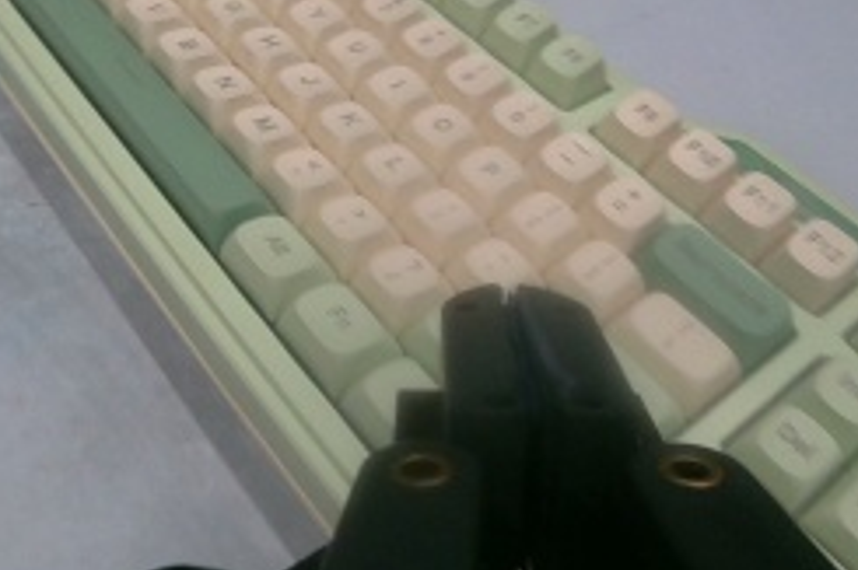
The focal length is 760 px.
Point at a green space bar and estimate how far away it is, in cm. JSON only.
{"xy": [197, 176], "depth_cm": 17.5}
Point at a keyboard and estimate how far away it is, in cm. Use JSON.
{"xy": [341, 134], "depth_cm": 18.8}
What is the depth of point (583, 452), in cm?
8.0
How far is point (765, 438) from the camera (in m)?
0.152
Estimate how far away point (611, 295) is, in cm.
16.8
